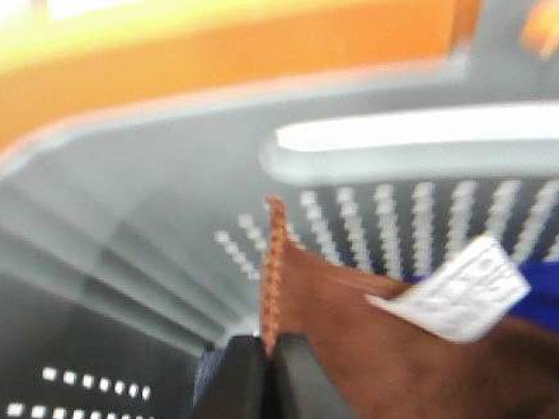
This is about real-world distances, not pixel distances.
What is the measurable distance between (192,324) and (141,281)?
52mm

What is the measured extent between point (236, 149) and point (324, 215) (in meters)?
0.05

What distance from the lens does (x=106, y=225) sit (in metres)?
0.17

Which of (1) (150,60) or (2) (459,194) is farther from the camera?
(2) (459,194)

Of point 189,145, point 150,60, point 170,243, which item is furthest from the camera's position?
point 170,243

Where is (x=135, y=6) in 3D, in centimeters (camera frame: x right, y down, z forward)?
(-2.7, -3.7, 11.6)

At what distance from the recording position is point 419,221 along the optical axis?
0.18 m

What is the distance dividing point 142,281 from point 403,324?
0.289 feet

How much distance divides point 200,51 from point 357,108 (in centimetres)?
3.7

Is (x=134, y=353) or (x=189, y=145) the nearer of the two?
(x=189, y=145)

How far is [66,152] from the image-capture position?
5.41 inches

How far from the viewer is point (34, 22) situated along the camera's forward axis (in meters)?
0.12

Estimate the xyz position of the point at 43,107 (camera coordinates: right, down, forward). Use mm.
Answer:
(-48, -21, 128)

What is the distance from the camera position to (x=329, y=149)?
0.520 feet

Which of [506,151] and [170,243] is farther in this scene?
[170,243]

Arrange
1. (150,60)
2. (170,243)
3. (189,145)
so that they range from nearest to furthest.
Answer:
(150,60) < (189,145) < (170,243)

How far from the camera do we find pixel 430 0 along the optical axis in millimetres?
110

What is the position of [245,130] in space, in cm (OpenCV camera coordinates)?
(-0.8, -1.8, 14.0)

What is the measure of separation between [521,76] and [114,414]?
0.17m

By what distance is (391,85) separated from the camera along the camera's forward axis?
127 mm

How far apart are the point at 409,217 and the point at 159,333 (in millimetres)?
105

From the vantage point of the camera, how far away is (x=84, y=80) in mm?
124

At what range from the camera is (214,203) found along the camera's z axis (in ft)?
0.57
